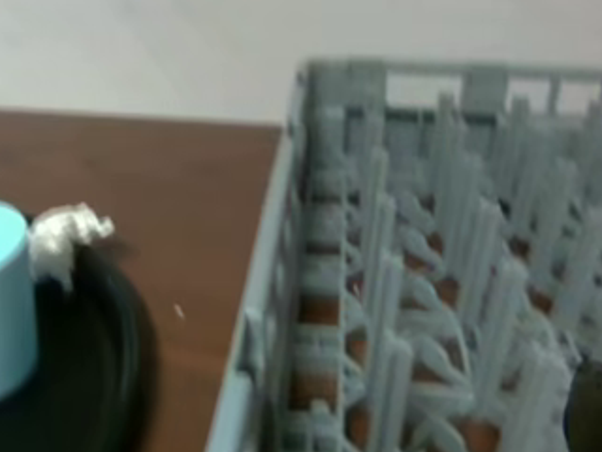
offset fingertips→the round black tray at <42, 449>, gripper frame, all three axes
Use centimetres. Digits only. Positive means right and up and forward. Answer: -10.3, -15.9, +14.1
